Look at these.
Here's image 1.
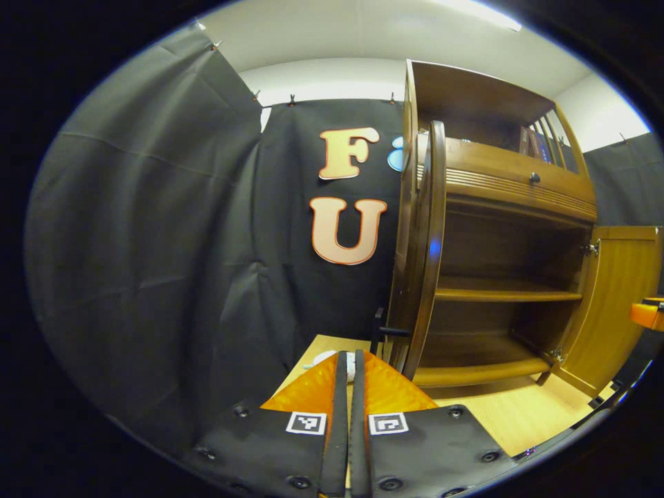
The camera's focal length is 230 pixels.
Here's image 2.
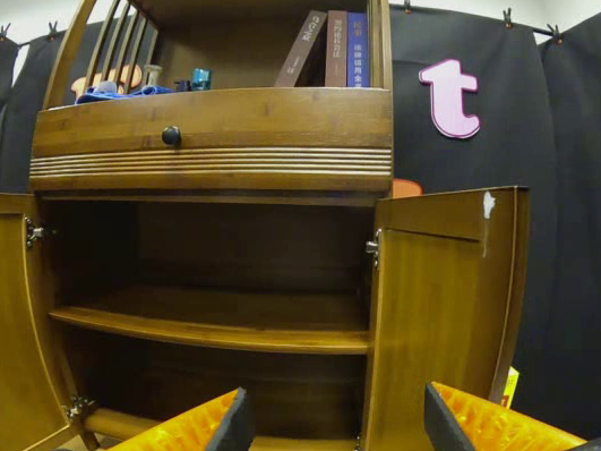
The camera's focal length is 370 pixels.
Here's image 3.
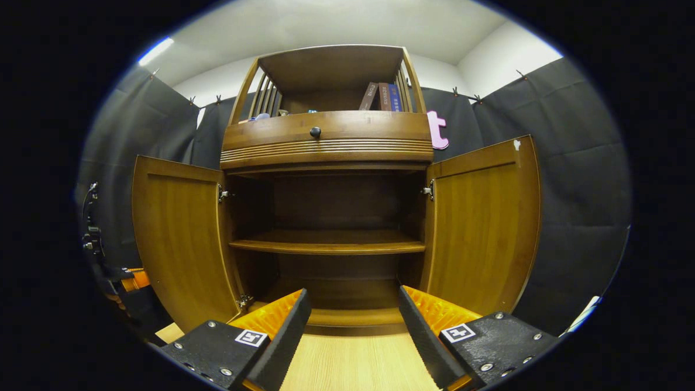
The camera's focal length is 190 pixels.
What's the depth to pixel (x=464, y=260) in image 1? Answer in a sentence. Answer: The camera is 745 mm from pixel (x=464, y=260) in image 1.
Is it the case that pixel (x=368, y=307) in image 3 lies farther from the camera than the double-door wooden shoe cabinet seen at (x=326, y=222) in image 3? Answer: No.
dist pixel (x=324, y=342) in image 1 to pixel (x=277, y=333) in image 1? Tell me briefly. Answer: Roughly 266 mm in a straight line.
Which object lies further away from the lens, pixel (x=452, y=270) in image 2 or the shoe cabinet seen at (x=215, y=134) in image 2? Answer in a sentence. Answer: That would be the shoe cabinet seen at (x=215, y=134) in image 2.
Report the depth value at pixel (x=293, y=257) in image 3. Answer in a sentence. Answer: That's 873 mm.
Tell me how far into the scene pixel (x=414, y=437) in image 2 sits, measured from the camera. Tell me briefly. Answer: Roughly 302 mm from the viewpoint.
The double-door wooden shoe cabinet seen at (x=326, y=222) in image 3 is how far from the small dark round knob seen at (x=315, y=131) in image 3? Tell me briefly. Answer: Straight line: 545 mm.
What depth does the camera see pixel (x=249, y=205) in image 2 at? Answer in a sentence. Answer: Its depth is about 920 mm.
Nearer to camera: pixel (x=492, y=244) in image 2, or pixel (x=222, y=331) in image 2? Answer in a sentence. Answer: It's pixel (x=492, y=244) in image 2.
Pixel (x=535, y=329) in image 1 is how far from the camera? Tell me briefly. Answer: Somewhere near 498 mm.
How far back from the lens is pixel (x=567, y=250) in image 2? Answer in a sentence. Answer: Its depth is about 1036 mm.
